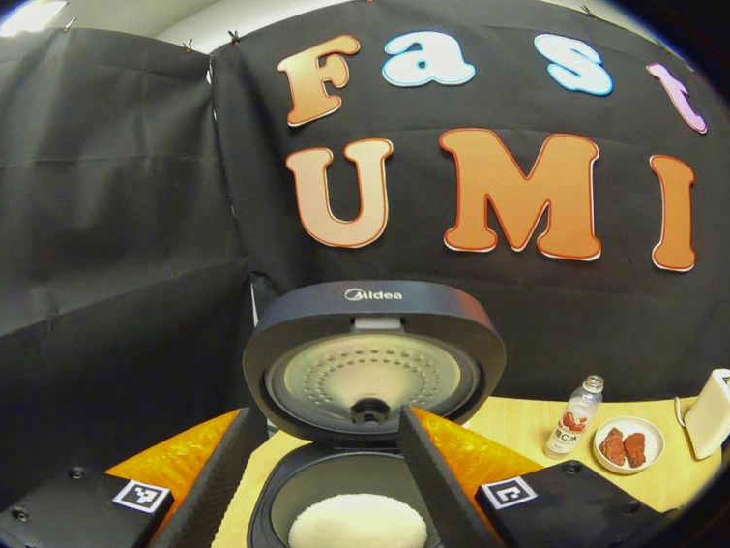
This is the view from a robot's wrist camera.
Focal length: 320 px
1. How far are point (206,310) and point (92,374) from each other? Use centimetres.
43cm.
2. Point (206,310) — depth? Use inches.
34in.
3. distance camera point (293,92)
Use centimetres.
82cm.
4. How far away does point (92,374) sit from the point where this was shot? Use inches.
18in.
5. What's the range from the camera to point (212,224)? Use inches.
35in.
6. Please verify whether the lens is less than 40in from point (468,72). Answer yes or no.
Yes.
